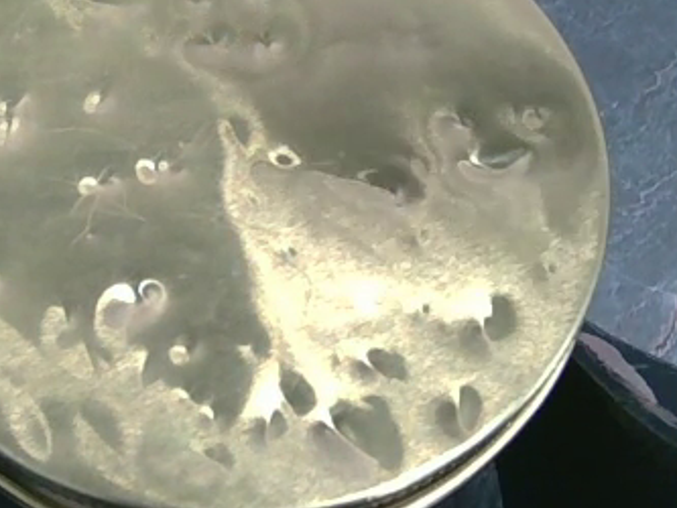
distance from camera to the point at (393,297)? (in meters) No need to be exact. Digits only.
0.09
distance from camera to the point at (488,275)? (in meters) No need to be exact. Digits only.
0.09
distance from camera to the point at (578,94)? (in meters) No need to be exact. Digits only.
0.10
distance from camera to the point at (82,204)? (in meters) No need to be exact. Digits only.
0.09
distance from camera to the point at (57,55)? (in meters) No need to be exact. Digits only.
0.09
